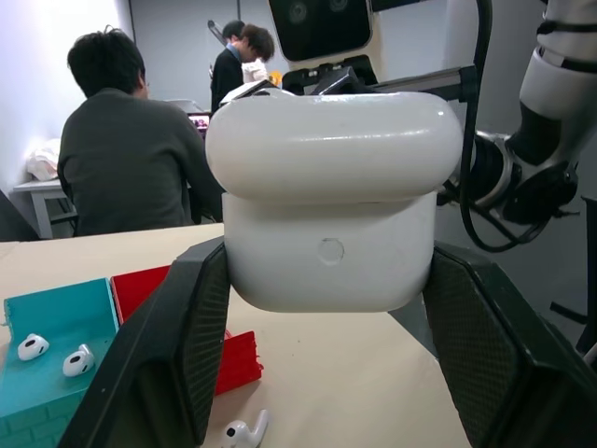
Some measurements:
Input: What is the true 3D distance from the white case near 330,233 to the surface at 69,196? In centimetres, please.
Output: 116.6 centimetres
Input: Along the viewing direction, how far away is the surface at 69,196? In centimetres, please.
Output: 104.1 centimetres
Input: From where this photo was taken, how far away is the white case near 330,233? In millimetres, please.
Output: 83 millimetres
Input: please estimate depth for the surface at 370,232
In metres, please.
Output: 0.082 metres
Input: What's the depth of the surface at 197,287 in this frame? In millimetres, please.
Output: 72 millimetres
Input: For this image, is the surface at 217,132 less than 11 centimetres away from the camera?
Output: yes
